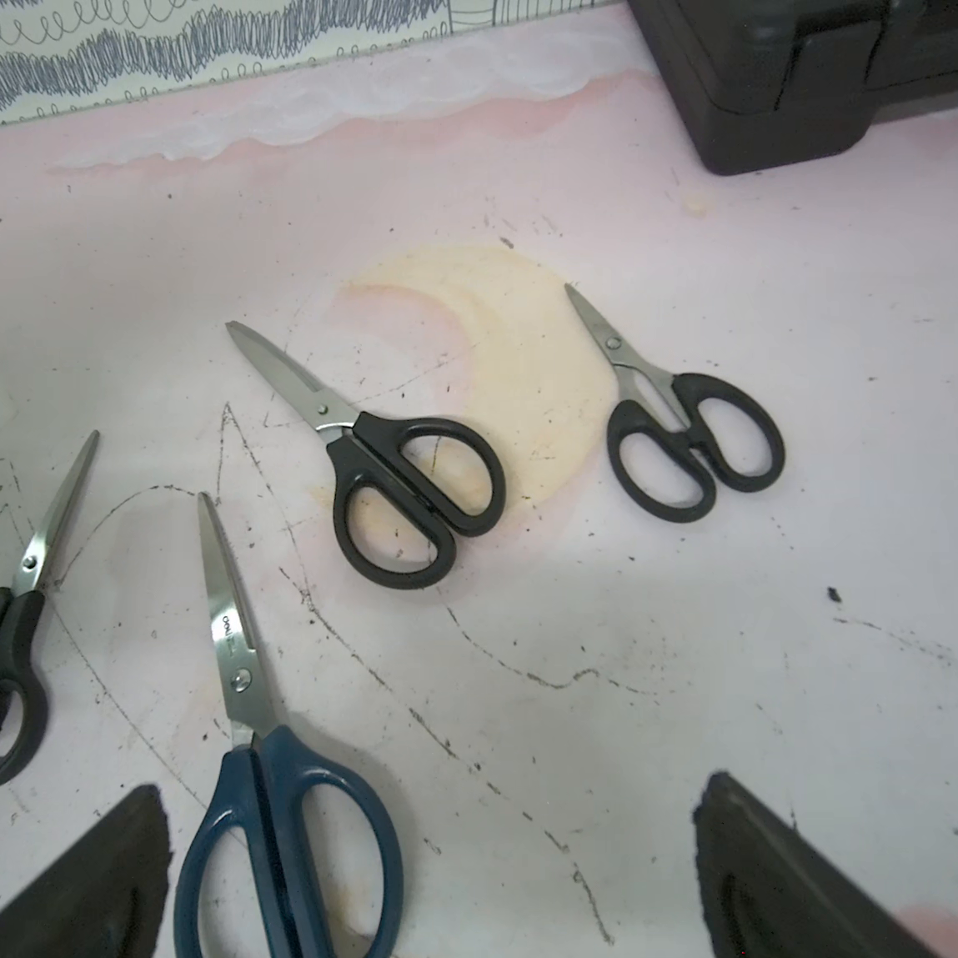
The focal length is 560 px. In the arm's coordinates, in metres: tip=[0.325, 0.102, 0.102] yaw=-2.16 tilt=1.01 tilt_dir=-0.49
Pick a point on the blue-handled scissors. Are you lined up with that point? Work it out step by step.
Blue-handled scissors: pixel (275, 769)
Spot straight below the gripper: (473, 828)
Offset right in the image ≈ -0.062 m
Offset up in the image ≈ 0.015 m
Image right, in the arm's axes = (cos(yaw), sin(yaw)) = (cos(-2.16), sin(-2.16)) = (-0.556, -0.831)
Image up, in the arm's axes = (-sin(yaw), cos(yaw)) = (0.831, -0.556)
Move = offset right * image right + offset up * image up = -0.062 * (-0.556, -0.831) + 0.015 * (0.831, -0.556) = (0.047, 0.043) m
New position = tip + move = (0.325, 0.102) + (0.047, 0.043) = (0.372, 0.145) m
Length of the move = sqrt(0.047^2 + 0.043^2) = 0.064 m
Lined up (within 0.02 m)? 0.064 >= 0.02, so no
